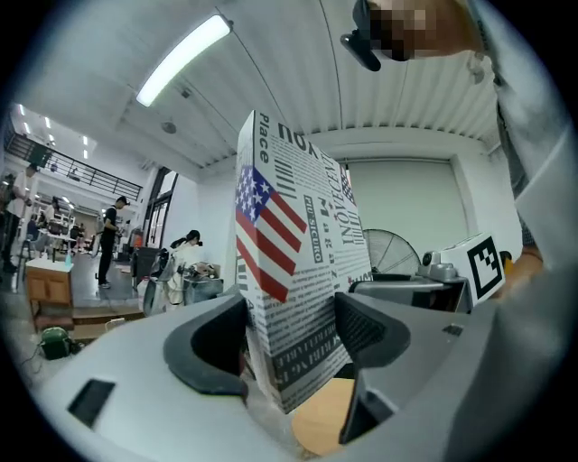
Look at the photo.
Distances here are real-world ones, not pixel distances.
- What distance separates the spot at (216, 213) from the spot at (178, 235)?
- Around 1.22 m
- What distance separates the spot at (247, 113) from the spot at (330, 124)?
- Around 1.06 m
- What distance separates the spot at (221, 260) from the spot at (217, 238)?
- Around 0.35 m
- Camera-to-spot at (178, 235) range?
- Around 2.36 m
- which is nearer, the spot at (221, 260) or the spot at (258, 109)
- The spot at (258, 109)
